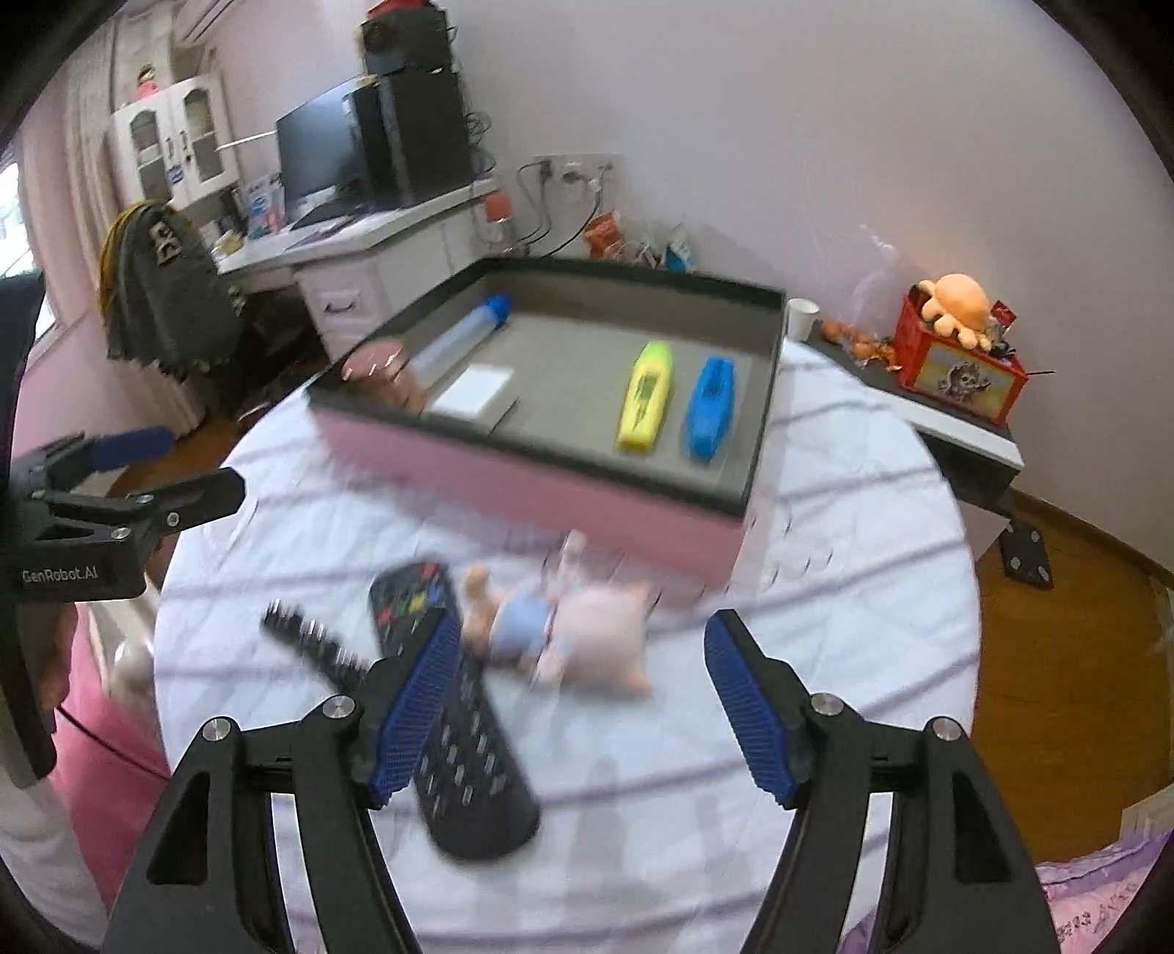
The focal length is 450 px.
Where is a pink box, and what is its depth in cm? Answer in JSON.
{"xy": [529, 483], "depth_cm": 21.7}
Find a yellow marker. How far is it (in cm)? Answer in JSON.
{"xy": [646, 396], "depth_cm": 27.8}
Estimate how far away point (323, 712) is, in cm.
6.9
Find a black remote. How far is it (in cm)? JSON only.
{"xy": [469, 778], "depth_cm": 14.3}
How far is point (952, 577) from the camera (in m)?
0.190
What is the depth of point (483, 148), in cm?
98.7
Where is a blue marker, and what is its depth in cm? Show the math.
Pixel: (709, 408)
Opposite edges: (689, 404), (734, 415)
Span in pixels = sqrt((734 - 689)**2 + (415 - 404)**2) = 46 px
Actual span ~ 2.9 cm
Distance = focal length * actual span / span in pixels = 450 * 2.9 / 46 = 28.4 cm
